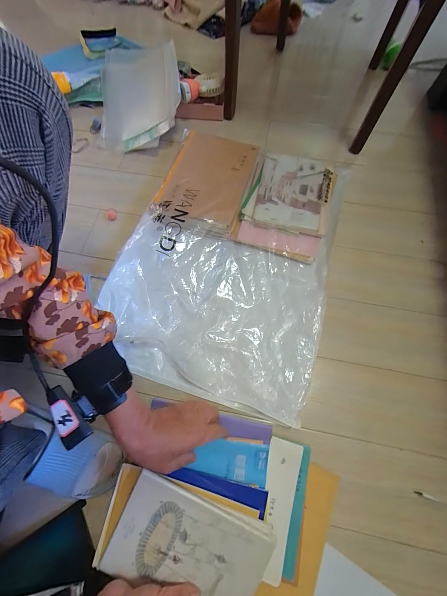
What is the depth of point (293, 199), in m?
0.58
